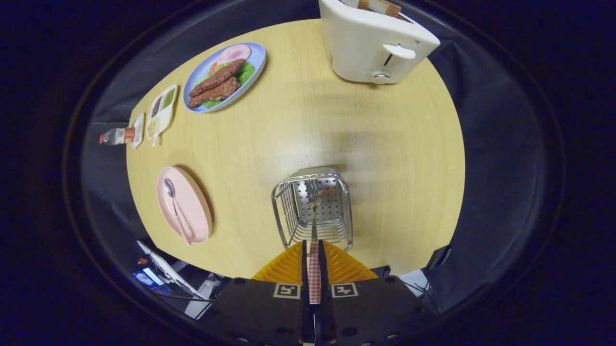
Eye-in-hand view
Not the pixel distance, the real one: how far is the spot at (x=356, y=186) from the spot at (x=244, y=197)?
~0.200 metres
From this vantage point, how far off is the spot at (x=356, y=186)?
~0.240 metres
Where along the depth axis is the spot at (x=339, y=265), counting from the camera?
~0.093 metres
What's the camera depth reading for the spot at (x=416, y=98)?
~0.201 metres
